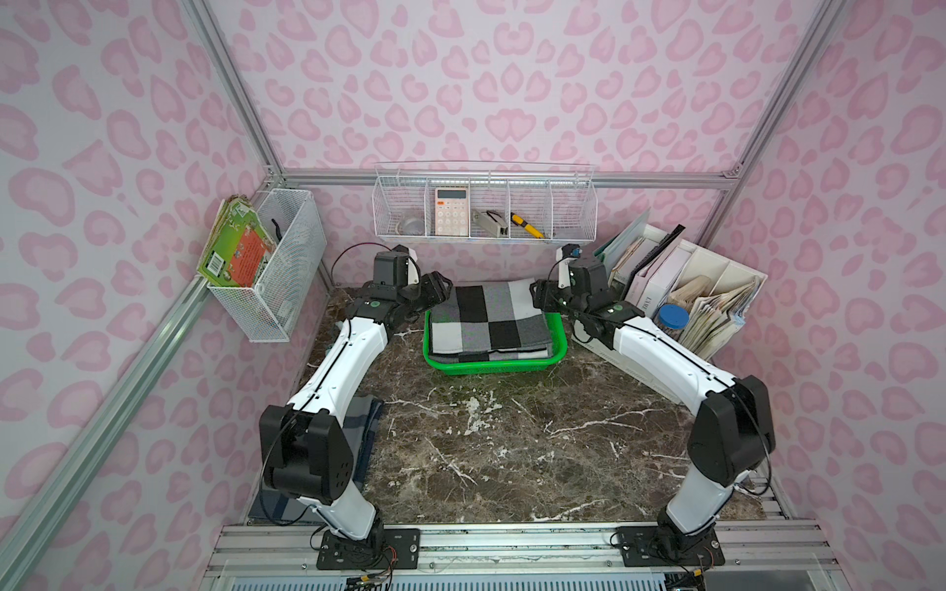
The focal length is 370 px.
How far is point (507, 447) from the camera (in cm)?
88.8
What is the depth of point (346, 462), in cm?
48.9
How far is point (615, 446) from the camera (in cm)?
88.7
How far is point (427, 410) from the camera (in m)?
0.951
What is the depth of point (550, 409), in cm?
94.8
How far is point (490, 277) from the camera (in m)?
1.264
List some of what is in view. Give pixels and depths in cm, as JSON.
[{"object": "pink white calculator", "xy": [447, 222], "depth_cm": 97.0}, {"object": "green binder folder", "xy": [609, 252], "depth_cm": 86.0}]
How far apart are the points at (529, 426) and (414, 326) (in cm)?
45.7
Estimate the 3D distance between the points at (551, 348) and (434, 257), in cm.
49.4
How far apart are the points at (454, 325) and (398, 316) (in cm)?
35.3
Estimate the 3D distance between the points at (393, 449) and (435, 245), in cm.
61.4
